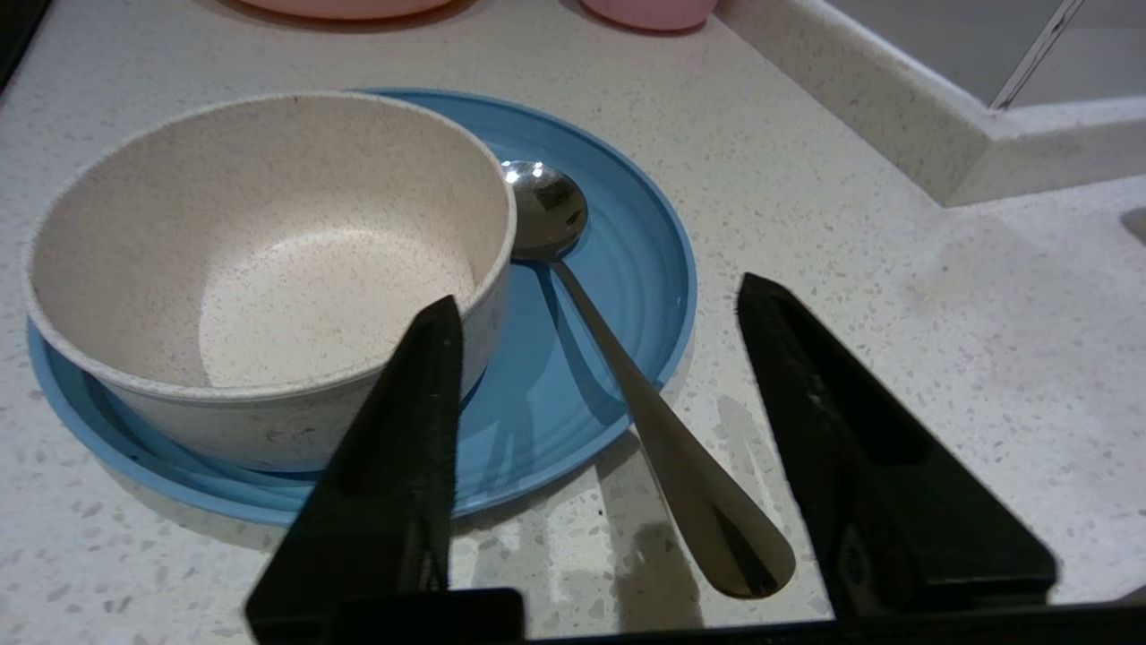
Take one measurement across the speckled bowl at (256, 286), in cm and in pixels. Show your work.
True span ≈ 11.1 cm
Opposite edges: (89, 372), (497, 163)
Span in the image = √((497 - 89)² + (372 - 163)²) = 458 px
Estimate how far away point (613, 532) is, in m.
0.160
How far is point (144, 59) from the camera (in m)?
0.305
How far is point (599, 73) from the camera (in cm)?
35.3
